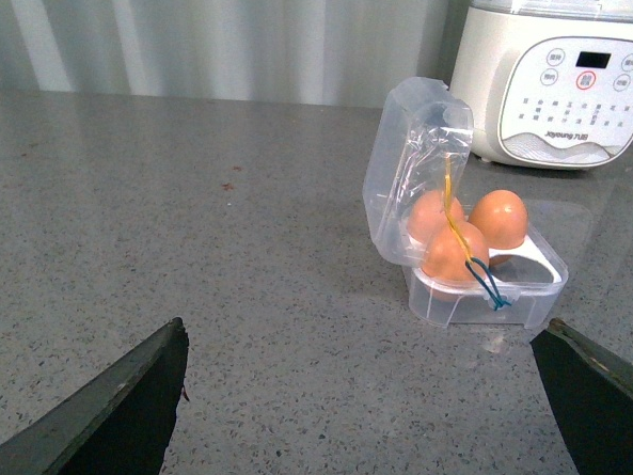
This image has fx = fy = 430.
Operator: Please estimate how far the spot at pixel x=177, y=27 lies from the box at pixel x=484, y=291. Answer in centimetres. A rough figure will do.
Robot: The real-world distance between the spot at pixel x=177, y=27 and the box at pixel x=484, y=291 is approximately 65 centimetres.
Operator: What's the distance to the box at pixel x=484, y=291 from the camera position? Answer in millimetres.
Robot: The distance between the lens and the box at pixel x=484, y=291 is 249 millimetres.
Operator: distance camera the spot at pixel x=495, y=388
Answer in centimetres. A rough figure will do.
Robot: The depth of the spot at pixel x=495, y=388 is 23 centimetres.
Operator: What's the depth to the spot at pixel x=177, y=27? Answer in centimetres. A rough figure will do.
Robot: Looking through the camera, the spot at pixel x=177, y=27 is about 68 centimetres away.
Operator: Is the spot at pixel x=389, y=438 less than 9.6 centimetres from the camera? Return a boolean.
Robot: False
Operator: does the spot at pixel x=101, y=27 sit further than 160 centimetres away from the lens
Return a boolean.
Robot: False
